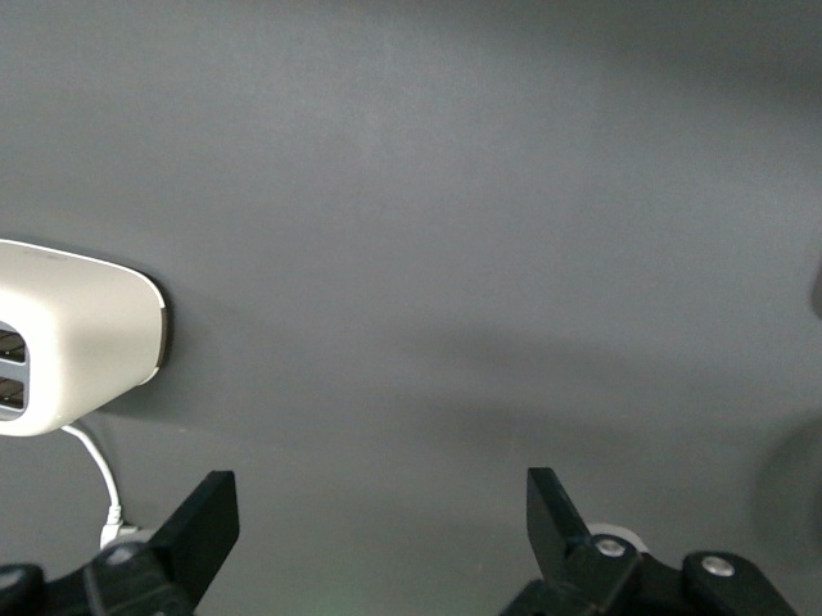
In the camera picture, the jaws need to travel toward the white power adapter at (77,339) by going up.
Relative to the jaws, the side-to-side position of the white power adapter at (77,339) is 0.273 metres to the left.
The camera sees the white power adapter at (77,339) at a depth of 0.414 metres.
